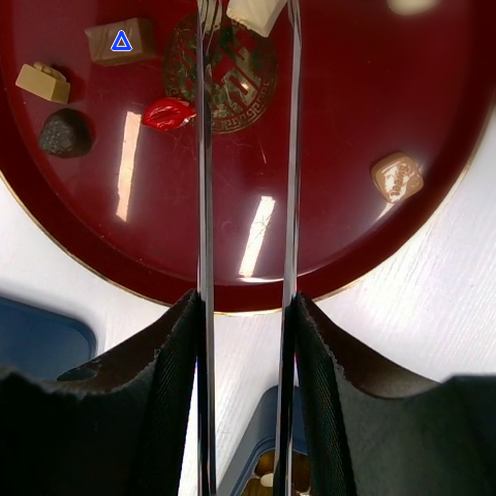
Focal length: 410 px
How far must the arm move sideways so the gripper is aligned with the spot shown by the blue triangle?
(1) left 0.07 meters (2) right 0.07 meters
1
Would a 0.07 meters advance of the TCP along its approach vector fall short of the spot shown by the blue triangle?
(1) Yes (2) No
1
